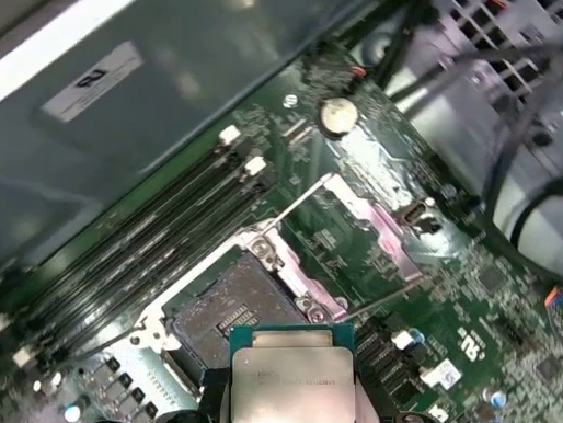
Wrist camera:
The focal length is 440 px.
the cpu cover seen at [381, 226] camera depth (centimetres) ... 23.9
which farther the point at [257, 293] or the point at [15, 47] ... point at [257, 293]
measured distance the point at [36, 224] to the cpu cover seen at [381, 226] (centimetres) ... 17.1
